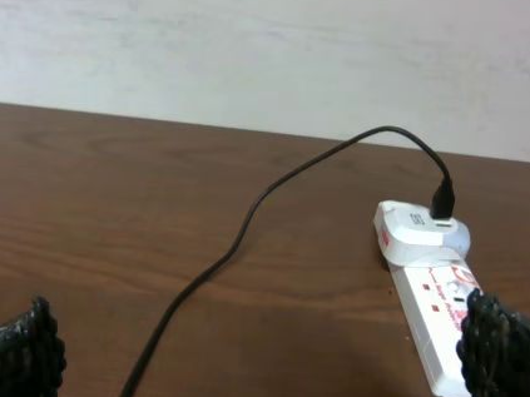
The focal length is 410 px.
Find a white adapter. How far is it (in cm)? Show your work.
Position in the image: (424, 242)
Edges: (405, 310), (477, 284)
Size in the image = sqrt((477 - 405)^2 + (310 - 284)^2) = 77 px
Actual size: about 6.3 cm
Distance from the camera = focal length * actual size / size in the image = 410 * 6.3 / 77 = 33.5 cm
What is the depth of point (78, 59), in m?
0.580
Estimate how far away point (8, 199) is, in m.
0.417
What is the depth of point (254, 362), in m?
0.276
